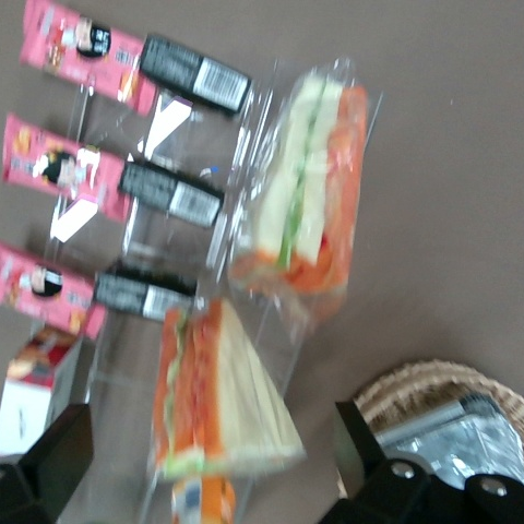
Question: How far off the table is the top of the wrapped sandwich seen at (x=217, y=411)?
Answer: 263 mm

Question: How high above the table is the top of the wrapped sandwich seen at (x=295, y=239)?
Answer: 262 mm

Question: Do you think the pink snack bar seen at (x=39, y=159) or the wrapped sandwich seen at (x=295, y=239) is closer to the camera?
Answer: the wrapped sandwich

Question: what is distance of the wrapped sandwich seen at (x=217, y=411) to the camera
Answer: 223 mm

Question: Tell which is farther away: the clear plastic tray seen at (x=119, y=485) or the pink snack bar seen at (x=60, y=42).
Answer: the clear plastic tray

